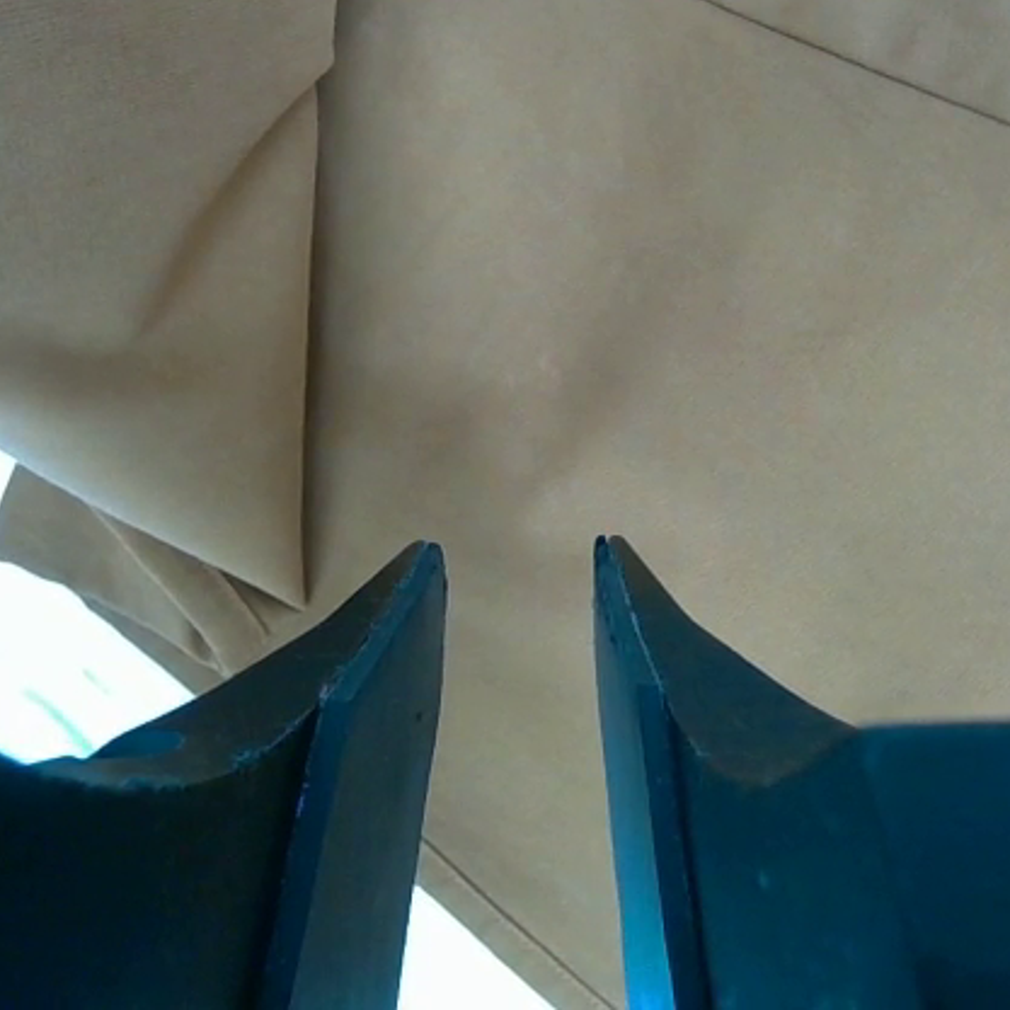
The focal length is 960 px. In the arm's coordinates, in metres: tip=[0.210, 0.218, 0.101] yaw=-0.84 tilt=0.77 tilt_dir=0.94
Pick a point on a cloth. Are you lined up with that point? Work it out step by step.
Cloth: pixel (863, 272)
Spot straight below the gripper: (596, 479)
Gap right in the image ≈ 0.058 m
Gap up in the image ≈ 0.046 m
Image right, in the arm's axes = (cos(yaw), sin(yaw)) = (cos(-0.84), sin(-0.84)) = (0.667, -0.745)
Image up, in the arm's axes = (-sin(yaw), cos(yaw)) = (0.745, 0.667)
Move = gap right * image right + gap up * image up = 0.058 * (0.667, -0.745) + 0.046 * (0.745, 0.667) = (0.073, -0.013) m
Target = tip + move = (0.210, 0.218) + (0.073, -0.013) = (0.283, 0.205) m
Length of the move = sqrt(0.073^2 + (-0.013)^2) = 0.074 m
Lined up (within 0.02 m)? 0.074 >= 0.02, so no
